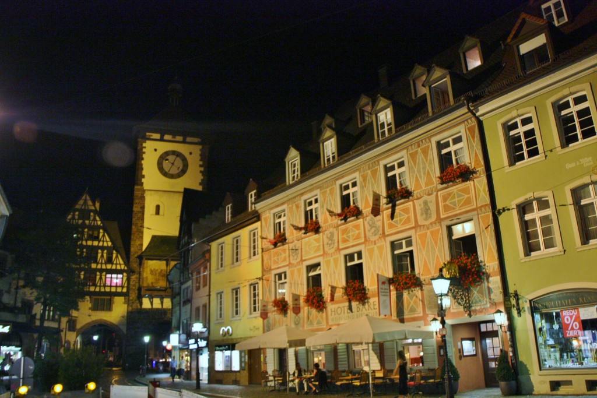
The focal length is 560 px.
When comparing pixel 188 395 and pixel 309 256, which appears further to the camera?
pixel 309 256

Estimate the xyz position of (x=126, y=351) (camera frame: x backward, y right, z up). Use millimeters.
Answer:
(-58094, -17913, -15822)

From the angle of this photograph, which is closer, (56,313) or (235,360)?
(235,360)

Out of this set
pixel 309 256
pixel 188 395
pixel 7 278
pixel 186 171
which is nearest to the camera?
pixel 188 395

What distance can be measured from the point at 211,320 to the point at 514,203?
21.4m

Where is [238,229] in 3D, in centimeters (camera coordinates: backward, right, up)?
(-3141, -336, -174)

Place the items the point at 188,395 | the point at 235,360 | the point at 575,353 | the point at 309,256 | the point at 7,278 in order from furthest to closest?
the point at 7,278
the point at 235,360
the point at 309,256
the point at 575,353
the point at 188,395

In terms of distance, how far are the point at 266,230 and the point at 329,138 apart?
20.8 ft

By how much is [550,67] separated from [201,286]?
26.0 m

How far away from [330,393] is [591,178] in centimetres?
1151

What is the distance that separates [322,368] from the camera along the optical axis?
23984mm

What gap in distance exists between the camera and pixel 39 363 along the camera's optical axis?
20547 millimetres

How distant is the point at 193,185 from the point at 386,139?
147ft

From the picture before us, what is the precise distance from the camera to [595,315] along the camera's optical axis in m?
14.8

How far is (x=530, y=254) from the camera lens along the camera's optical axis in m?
16.5

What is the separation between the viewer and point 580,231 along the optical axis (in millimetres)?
15281

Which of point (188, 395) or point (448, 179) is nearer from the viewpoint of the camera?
point (188, 395)

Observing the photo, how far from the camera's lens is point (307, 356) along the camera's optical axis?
81.3 ft

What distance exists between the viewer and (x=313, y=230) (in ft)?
81.6

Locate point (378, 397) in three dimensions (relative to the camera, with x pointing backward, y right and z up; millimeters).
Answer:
(-17797, 2553, -6333)

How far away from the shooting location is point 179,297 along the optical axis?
44.2 metres

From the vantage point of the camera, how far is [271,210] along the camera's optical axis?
28641mm

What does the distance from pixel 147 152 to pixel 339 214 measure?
4470 centimetres
